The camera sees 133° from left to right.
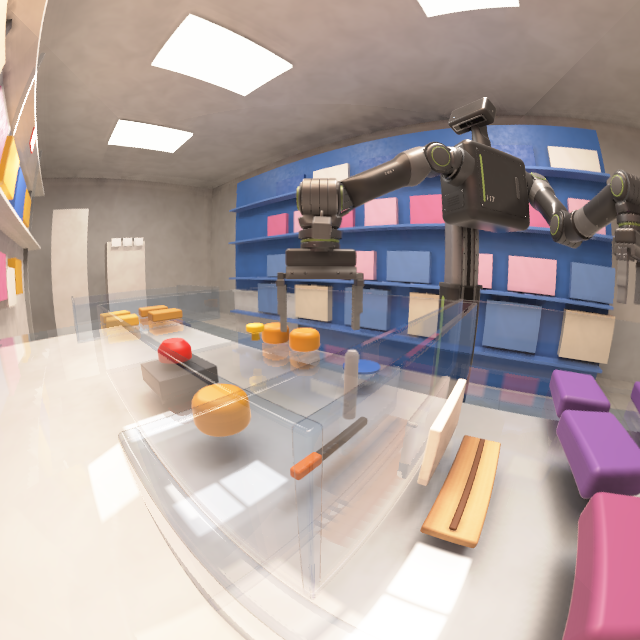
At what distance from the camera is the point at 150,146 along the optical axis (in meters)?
2.939

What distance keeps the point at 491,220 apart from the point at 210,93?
3053mm

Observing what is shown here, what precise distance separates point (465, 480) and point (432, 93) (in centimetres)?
333.2

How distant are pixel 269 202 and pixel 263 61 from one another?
1.877 m

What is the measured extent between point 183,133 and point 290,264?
3853 millimetres

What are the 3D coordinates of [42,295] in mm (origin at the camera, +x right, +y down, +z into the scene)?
(-4960, -438, 3117)

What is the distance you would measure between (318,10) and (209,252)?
219.74 inches

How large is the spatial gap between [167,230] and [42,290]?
2.927 m

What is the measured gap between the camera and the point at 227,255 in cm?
556.7

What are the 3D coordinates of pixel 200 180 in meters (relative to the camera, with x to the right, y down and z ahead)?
(-2.554, -2.981, 4.986)

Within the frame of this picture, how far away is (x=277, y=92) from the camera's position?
223.4 cm

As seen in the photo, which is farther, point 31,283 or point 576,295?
point 31,283

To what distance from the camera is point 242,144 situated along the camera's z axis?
3.526 meters

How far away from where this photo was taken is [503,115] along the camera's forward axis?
6.842 ft

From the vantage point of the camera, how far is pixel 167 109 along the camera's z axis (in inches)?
86.41

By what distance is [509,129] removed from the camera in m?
1.576

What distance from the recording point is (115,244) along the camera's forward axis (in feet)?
10.620

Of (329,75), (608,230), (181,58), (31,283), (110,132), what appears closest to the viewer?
(608,230)

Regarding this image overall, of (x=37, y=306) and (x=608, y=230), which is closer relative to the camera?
(x=608, y=230)

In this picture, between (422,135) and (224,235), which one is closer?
(422,135)

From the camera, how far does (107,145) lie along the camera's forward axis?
2572 millimetres

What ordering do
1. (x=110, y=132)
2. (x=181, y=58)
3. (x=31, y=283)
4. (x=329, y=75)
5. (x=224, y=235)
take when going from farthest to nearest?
(x=224, y=235) → (x=31, y=283) → (x=110, y=132) → (x=329, y=75) → (x=181, y=58)

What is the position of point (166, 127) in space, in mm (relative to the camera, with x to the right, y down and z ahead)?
(-2007, -2516, 2586)
